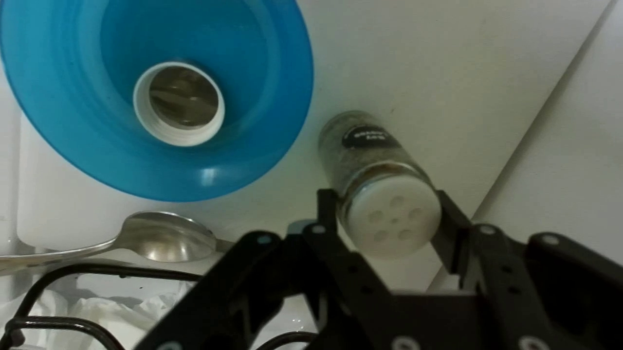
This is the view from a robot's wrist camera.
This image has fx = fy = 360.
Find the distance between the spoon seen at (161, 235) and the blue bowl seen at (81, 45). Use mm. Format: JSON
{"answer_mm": 109}
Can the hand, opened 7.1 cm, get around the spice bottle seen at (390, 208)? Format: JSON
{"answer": true}
